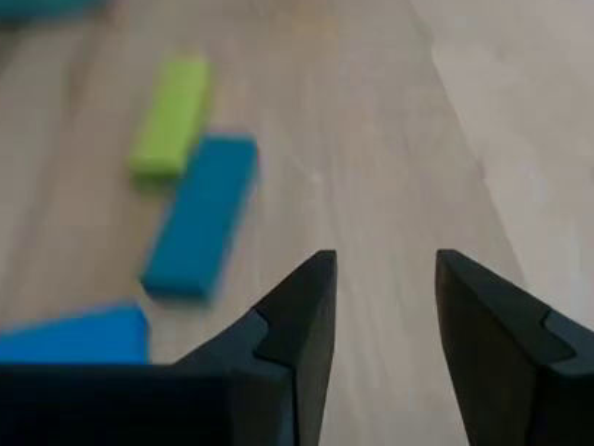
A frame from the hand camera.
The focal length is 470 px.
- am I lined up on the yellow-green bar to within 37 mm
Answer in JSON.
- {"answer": false}
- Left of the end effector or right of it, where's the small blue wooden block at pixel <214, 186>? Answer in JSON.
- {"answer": "left"}
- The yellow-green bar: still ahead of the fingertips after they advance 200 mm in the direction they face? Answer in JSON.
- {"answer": false}
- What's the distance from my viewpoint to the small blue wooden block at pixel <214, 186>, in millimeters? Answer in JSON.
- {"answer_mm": 190}
